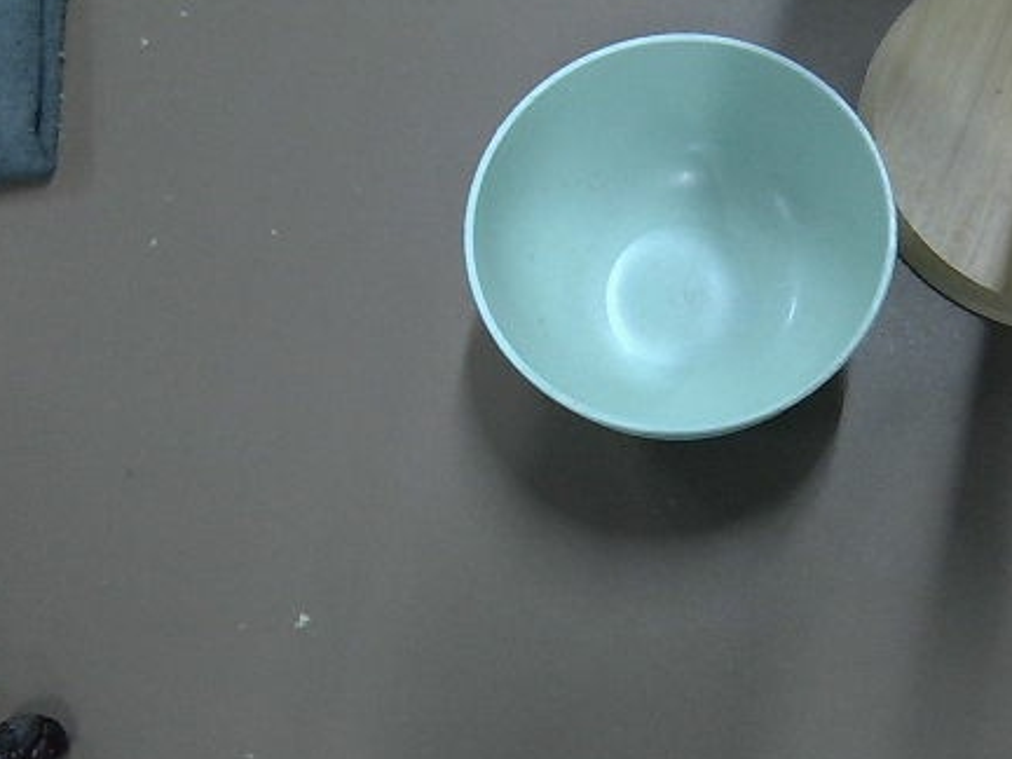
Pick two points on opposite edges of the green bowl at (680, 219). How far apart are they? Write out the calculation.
Physical span ≈ 13.3 cm
Edge pixels: (493, 141), (868, 328)
Span in pixels = √((868 - 493)² + (328 - 141)²) = 419 px
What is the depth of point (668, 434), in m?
0.322
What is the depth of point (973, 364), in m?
0.379
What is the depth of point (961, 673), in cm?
35.9
